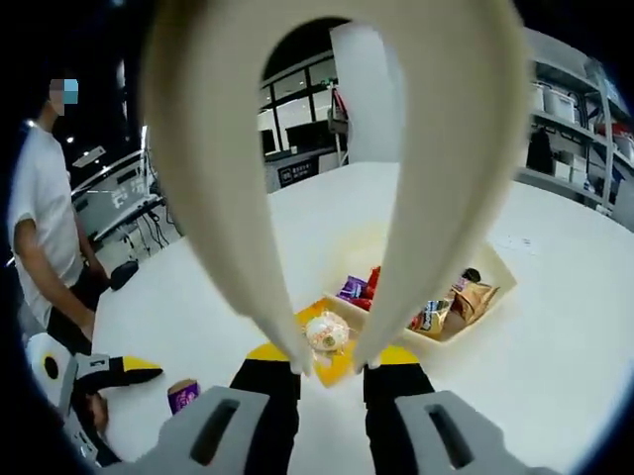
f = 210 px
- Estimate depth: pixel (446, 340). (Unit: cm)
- 12 cm
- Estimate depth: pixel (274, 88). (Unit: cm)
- 317 cm
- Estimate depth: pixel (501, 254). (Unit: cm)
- 23 cm
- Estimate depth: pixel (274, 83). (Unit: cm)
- 310 cm
